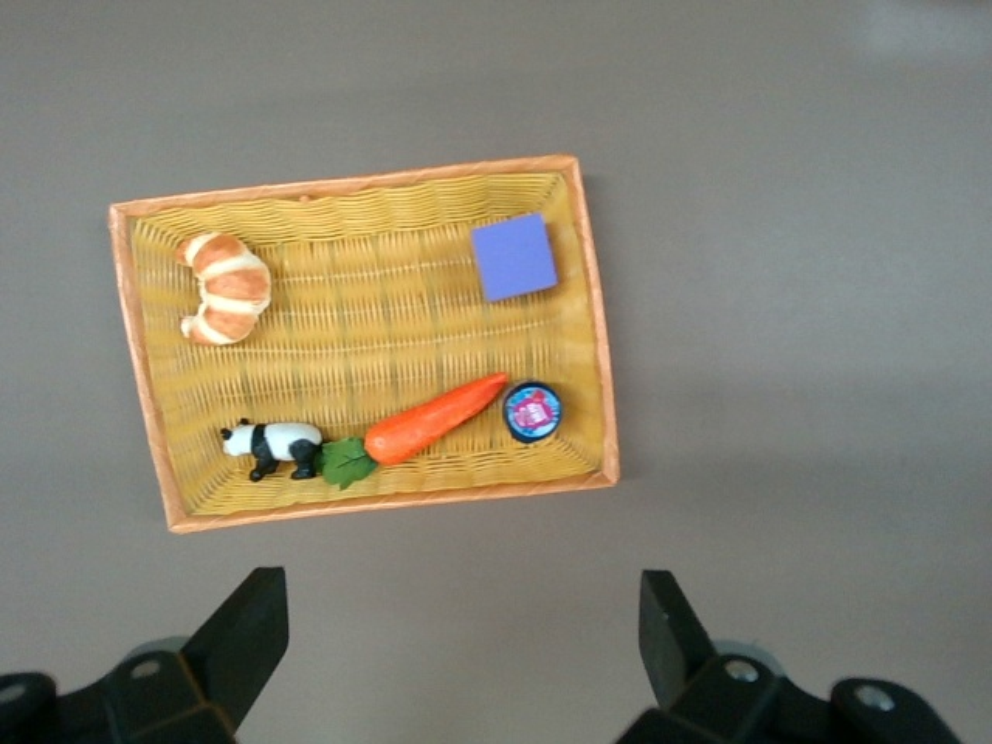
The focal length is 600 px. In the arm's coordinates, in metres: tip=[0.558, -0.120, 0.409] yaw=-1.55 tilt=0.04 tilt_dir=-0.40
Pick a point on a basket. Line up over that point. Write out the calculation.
Basket: pixel (377, 324)
Spot straight below the gripper: (483, 423)
Offset right in the picture ≈ -0.098 m
Offset up in the picture ≈ 0.096 m
Picture right, in the arm's axes = (cos(yaw), sin(yaw)) = (cos(-1.55), sin(-1.55)) = (0.021, -1.000)
Picture up, in the arm's axes = (-sin(yaw), cos(yaw)) = (1.000, 0.021)
Move = offset right · picture right + offset up · picture up = -0.098 · (0.021, -1.000) + 0.096 · (1.000, 0.021) = (0.094, 0.100) m
Goal = tip + move = (0.558, -0.120) + (0.094, 0.100) = (0.652, -0.020) m
Length of the move = √(0.094² + 0.100²) = 0.137 m
Lined up before moving (within 0.02 m)? 0.137 ≥ 0.02, so no
